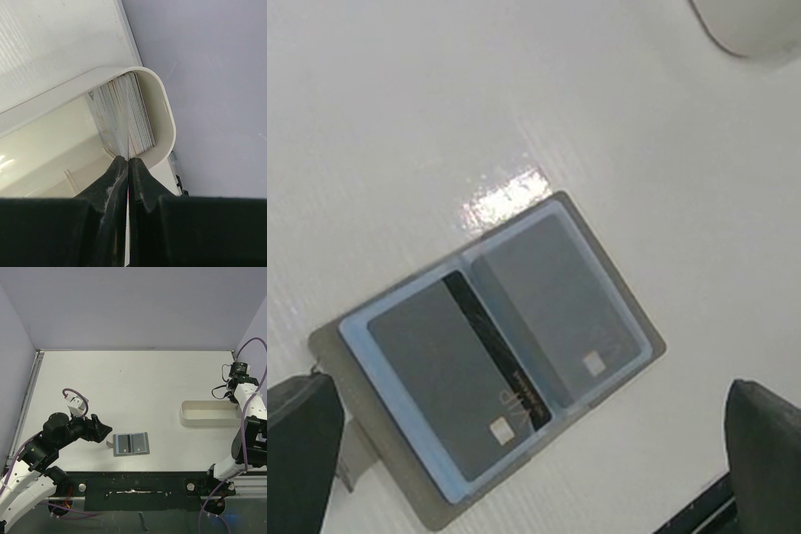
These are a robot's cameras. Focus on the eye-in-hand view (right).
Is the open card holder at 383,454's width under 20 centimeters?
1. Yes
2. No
1.
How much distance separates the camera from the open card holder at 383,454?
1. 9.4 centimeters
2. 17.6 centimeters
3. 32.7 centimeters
3.
